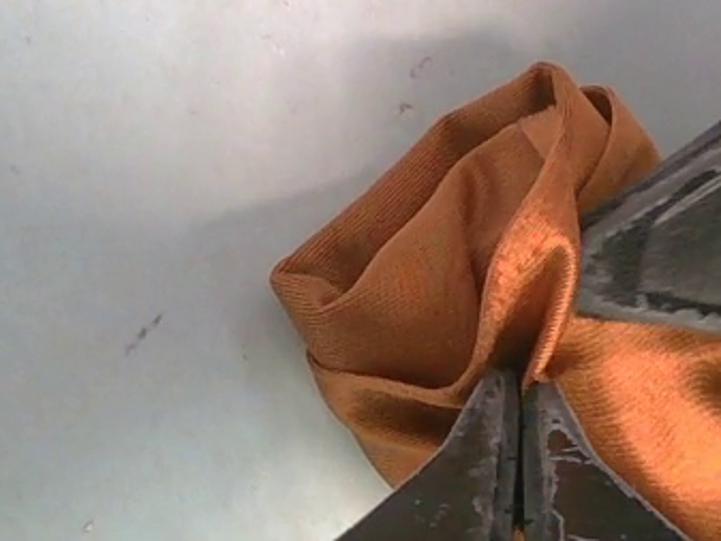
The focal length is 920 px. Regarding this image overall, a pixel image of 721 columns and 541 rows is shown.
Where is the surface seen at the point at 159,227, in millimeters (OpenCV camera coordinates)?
(-30, -6, 150)

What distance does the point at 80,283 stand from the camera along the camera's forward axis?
0.472ft

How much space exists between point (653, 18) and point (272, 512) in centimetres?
13.9

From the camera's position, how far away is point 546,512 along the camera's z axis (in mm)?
87

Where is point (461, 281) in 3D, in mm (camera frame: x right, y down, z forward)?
(16, 2, 147)

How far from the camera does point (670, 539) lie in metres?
0.079

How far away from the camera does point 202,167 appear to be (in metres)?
0.154

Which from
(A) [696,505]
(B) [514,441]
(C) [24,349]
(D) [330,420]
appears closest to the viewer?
(B) [514,441]

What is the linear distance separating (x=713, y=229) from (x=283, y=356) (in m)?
0.075

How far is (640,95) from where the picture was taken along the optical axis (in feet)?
0.668

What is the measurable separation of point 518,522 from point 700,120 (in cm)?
15.0

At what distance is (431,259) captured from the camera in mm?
148

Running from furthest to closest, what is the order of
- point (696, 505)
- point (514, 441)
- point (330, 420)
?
point (696, 505), point (330, 420), point (514, 441)

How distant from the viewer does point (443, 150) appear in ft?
0.550

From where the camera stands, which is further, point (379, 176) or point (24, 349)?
point (379, 176)

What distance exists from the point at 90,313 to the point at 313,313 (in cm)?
3.3

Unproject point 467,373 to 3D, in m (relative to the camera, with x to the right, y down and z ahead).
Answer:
(0.017, 0.016, 0.141)

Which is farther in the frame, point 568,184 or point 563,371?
point 563,371

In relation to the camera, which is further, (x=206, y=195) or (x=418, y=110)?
(x=418, y=110)

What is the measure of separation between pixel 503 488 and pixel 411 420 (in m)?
0.049

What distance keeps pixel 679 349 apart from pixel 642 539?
0.376ft

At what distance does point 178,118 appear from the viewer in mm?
153

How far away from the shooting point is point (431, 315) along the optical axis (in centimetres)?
14.7
